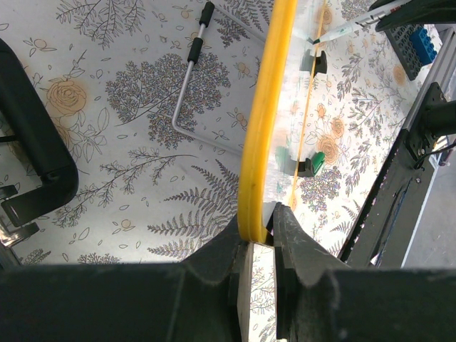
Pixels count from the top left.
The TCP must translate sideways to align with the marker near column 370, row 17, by 3.4 inches right.
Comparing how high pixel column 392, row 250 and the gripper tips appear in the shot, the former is lower.
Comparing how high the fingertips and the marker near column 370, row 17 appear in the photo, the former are lower.
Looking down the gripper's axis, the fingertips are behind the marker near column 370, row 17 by 7.4 inches.
